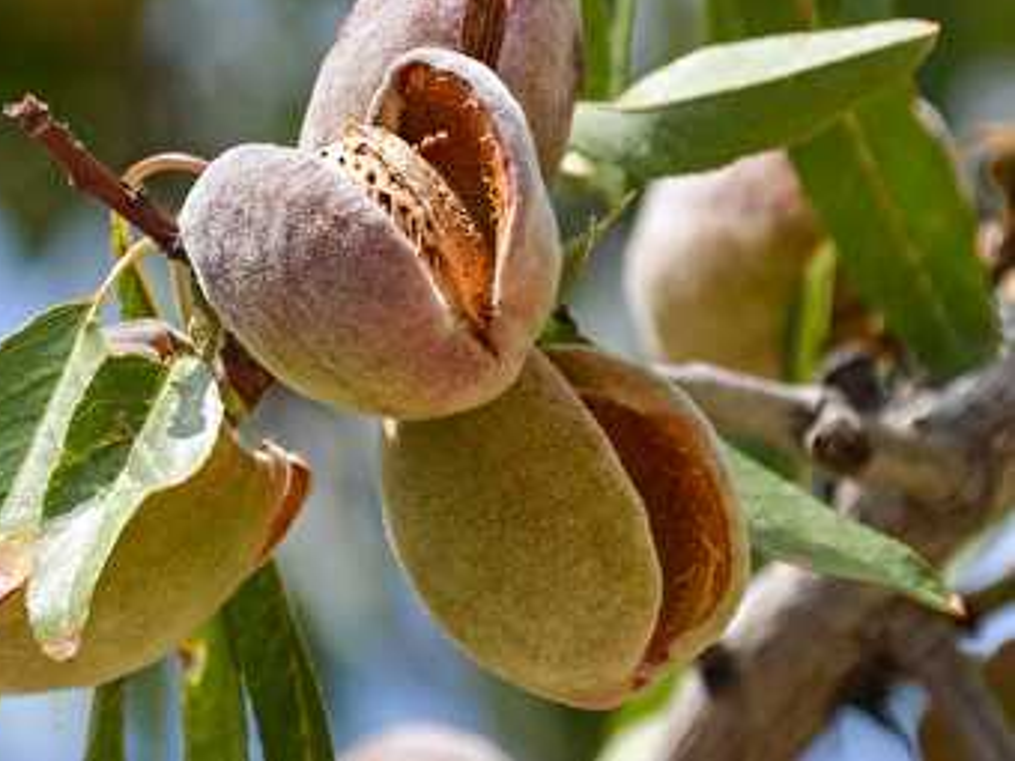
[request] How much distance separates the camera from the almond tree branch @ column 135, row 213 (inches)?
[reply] I'd estimate 17.1 inches.
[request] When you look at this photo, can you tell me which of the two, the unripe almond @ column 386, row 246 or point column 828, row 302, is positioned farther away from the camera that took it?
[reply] Point column 828, row 302 is the farther one.
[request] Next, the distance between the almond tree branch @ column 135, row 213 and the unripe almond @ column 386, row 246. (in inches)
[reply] roughly 1.6 inches
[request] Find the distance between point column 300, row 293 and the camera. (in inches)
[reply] Depth: 15.8 inches.
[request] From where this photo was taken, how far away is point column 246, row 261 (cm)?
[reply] 40.7 centimeters.
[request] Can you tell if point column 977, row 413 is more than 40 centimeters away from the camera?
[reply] yes
